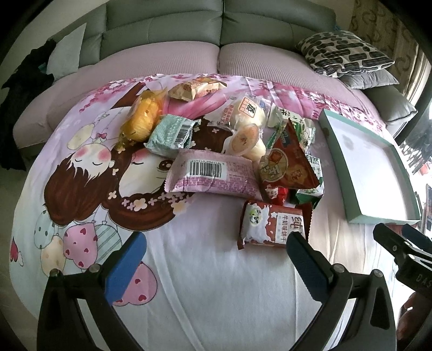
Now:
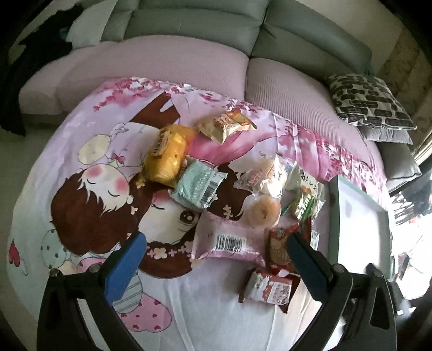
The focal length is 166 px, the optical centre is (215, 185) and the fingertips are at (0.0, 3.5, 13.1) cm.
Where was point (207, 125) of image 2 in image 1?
[177, 91]
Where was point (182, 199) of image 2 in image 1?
[157, 147]
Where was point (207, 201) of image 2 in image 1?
[182, 141]
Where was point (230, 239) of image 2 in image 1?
[205, 163]
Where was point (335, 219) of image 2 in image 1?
[335, 149]
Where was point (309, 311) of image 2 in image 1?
[341, 248]
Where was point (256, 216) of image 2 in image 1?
[236, 147]
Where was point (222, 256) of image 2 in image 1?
[204, 189]
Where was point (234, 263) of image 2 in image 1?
[224, 202]
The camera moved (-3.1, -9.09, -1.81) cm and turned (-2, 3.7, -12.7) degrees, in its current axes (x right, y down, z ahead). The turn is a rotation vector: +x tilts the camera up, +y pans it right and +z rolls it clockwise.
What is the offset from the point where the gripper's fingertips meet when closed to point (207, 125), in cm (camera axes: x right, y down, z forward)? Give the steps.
Same point in image 1: (177, 91)
Lens distortion: too large to triangulate
Depth by eye ≈ 26.7 cm
Right of the camera ≈ -1.3 cm
Down from the camera ≈ -10.2 cm
From the fingertips = (right, down, depth) − fingertips = (-1.3, -10.2, 26.7) − (0.0, 3.5, 13.1) = (-1.3, -13.7, 13.6) cm
Between the fingers? no
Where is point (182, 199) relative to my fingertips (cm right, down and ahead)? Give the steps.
Same point in image 1: (157, 147)
Lens distortion: small
Corrected for the turn = (157, 147) rotated by (2, -3.7, 12.7) degrees = (155, 126)
Parallax in y = 126 − 199 = -73 px
Pixels from centre = 126 − 185 = -59 px
Depth = (focal length × move down − pixels from centre × move ahead) / parallax = (166 × (-9.09) − (-59) × (-1.81)) / (-73) = (-1508.94 − 106.79) / (-73) = -1615.73 / (-73) = 22.1 cm
Right of the camera = (x − centre x) × depth / focal length = (182 − 215) × 22.1 / 166 = -4.4 cm
Down from the camera = (y − centre y) × depth / focal length = (199 − 185) × 22.1 / 166 = 1.9 cm
From the fingertips = (right, down, depth) − fingertips = (-4.4, 1.9, 22.1) − (0.0, 3.5, 13.1) = (-4.4, -1.6, 9.0) cm
Between the fingers? no
